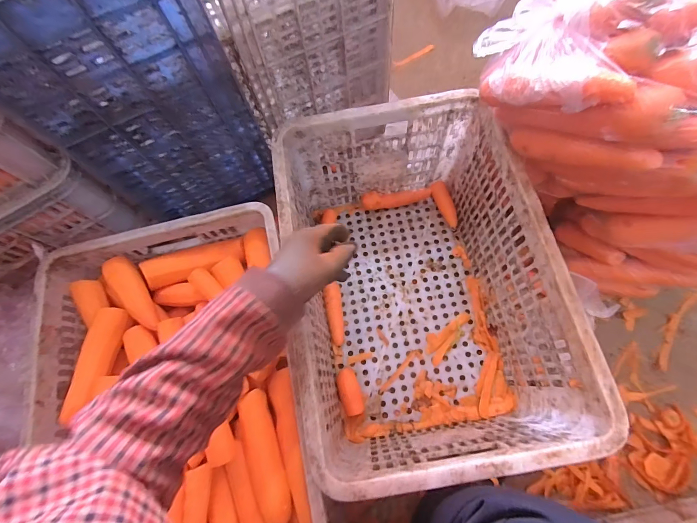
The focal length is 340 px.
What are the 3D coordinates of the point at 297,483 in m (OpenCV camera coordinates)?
(-0.063, 0.279, 0.425)

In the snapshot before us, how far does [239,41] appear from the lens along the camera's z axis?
18.97 inches

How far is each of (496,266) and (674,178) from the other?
0.269 meters

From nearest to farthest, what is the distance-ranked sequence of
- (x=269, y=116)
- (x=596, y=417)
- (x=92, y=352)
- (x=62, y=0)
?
(x=62, y=0) → (x=596, y=417) → (x=92, y=352) → (x=269, y=116)

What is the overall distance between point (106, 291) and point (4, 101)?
0.872ft

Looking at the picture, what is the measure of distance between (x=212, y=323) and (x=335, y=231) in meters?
0.175

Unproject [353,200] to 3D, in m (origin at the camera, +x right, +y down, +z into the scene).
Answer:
(0.011, -0.138, 0.764)

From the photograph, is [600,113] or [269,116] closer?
[600,113]

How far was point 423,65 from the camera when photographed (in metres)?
0.959

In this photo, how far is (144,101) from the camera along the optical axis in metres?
0.482

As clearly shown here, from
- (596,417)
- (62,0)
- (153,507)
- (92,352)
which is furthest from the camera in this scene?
(92,352)

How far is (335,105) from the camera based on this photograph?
68.5cm

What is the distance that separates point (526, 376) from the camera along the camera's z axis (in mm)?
557

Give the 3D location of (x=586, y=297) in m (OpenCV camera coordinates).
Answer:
(0.441, 0.067, 0.628)

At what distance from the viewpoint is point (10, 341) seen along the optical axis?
48.4cm

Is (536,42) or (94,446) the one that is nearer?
(94,446)

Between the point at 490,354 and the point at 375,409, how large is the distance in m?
0.243

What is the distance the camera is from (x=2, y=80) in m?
0.379

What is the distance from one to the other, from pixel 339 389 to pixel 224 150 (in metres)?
0.489

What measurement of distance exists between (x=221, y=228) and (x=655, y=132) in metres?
0.545

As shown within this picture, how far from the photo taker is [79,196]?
556mm

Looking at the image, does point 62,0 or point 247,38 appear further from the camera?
point 247,38

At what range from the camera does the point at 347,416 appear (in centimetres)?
61.7
